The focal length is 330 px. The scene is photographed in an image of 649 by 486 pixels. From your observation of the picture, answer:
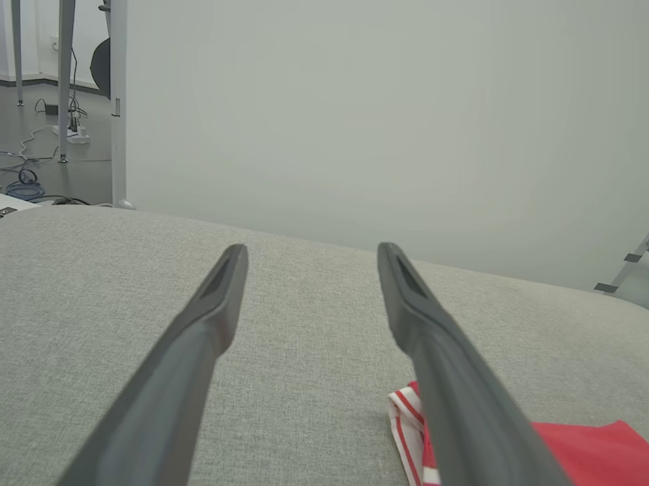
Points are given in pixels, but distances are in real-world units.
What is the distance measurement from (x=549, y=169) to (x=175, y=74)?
757mm

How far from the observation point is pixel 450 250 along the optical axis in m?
0.78

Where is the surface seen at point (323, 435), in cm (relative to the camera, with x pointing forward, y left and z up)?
(23.1, 0.1, -13.3)

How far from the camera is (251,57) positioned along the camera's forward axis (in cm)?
55.7

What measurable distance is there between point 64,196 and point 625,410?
58.60 inches

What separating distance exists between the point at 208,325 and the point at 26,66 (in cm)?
330.4

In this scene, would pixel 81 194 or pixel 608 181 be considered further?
pixel 81 194

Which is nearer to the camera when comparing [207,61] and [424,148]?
[207,61]

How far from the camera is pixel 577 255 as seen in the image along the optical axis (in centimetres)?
80.8

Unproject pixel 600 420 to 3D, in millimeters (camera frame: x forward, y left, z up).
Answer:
(310, -251, -162)

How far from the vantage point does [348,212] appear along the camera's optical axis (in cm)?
71.8

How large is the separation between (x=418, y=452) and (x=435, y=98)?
0.58 metres

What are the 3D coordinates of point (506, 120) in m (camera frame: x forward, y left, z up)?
(0.640, -0.344, 0.234)

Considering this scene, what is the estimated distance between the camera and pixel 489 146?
0.66 m

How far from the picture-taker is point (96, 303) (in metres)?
0.27

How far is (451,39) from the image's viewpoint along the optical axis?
1.852 feet

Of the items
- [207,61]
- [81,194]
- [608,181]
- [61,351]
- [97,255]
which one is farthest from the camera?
[81,194]

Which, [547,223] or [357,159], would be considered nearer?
[357,159]

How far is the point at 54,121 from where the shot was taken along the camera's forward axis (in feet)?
5.72

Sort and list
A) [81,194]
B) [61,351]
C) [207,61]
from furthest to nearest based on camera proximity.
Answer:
1. [81,194]
2. [207,61]
3. [61,351]

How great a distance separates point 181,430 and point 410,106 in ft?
2.15

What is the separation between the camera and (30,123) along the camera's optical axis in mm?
1628

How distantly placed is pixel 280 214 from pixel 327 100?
0.25m
